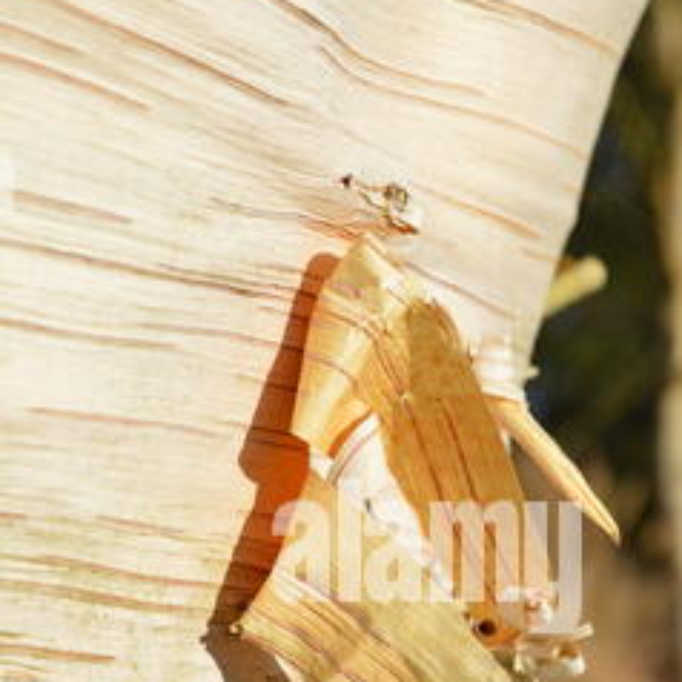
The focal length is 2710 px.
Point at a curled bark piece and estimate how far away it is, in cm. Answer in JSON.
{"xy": [422, 431], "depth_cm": 54.0}
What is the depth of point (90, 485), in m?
0.516
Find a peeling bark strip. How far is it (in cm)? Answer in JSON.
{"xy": [425, 534], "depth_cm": 54.3}
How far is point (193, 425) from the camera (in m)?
0.526
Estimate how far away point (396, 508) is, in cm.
54.0
